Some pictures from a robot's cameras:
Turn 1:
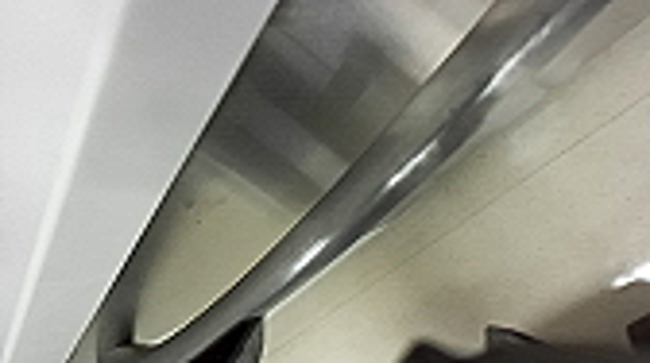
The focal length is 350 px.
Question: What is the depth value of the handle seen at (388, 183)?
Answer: Roughly 5.5 inches

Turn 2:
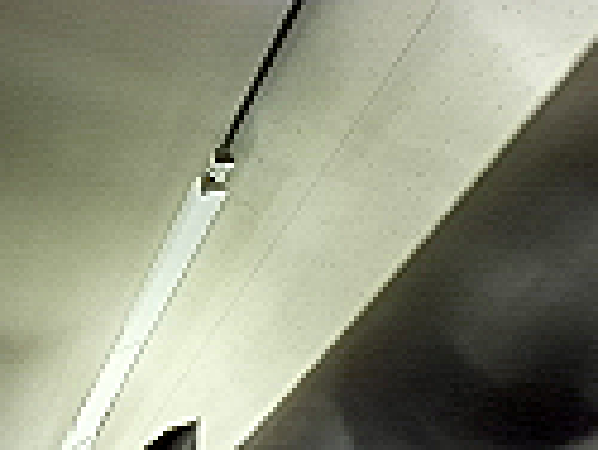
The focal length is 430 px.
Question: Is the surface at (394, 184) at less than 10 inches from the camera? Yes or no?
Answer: No

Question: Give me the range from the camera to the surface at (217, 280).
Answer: Roughly 38.5 inches

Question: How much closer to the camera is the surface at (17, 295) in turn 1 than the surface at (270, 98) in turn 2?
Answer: 22.4 inches

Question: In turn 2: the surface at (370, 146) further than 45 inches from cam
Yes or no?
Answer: No

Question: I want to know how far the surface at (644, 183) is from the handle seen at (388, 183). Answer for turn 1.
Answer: Roughly 30.8 inches

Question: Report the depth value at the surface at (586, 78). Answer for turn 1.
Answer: Roughly 27.5 inches

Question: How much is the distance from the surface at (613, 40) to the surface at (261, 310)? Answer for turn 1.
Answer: Roughly 33.1 inches

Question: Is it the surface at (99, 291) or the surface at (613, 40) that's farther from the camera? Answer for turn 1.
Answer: The surface at (613, 40)

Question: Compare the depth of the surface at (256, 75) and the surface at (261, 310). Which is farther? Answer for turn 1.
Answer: The surface at (261, 310)

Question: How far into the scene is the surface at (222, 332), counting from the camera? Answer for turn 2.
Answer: Roughly 40.6 inches

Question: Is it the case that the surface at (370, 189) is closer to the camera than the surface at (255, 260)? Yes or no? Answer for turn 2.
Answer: Yes

